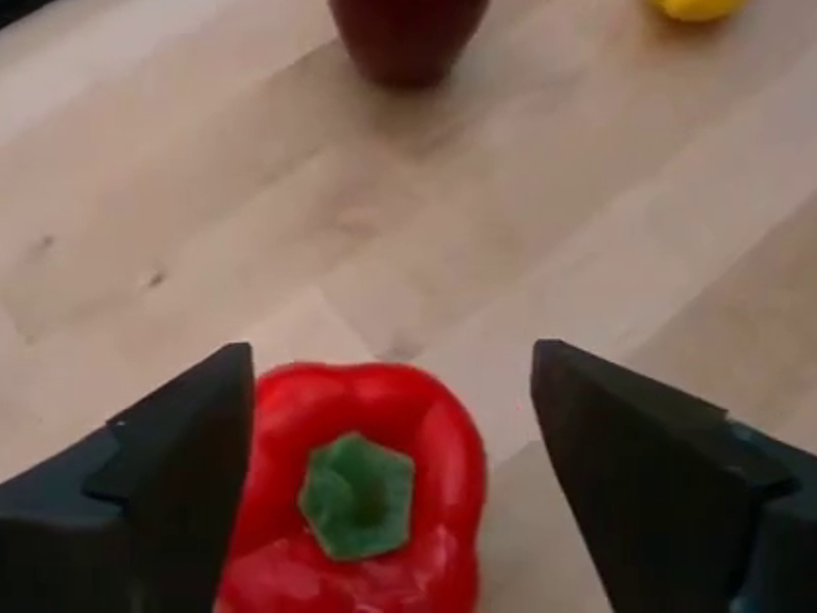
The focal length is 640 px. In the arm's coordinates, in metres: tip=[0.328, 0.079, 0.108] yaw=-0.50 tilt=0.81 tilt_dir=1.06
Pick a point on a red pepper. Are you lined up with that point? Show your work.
Red pepper: pixel (355, 494)
Spot straight below the gripper: (371, 435)
Offset right in the image ~ -0.004 m
Offset up in the image ~ -0.014 m
Image right, in the arm's axes = (cos(yaw), sin(yaw)) = (cos(-0.50), sin(-0.50)) = (0.878, -0.479)
Image up, in the arm's axes = (-sin(yaw), cos(yaw)) = (0.479, 0.878)
Move = offset right * image right + offset up * image up = -0.004 * (0.878, -0.479) + (-0.014) * (0.479, 0.878) = (-0.010, -0.010) m
New position = tip + move = (0.328, 0.079) + (-0.010, -0.010) = (0.318, 0.069) m
Length of the move = sqrt((-0.010)**2 + (-0.010)**2) = 0.014 m
Lined up (within 0.02 m)? 0.014 < 0.02, so yes
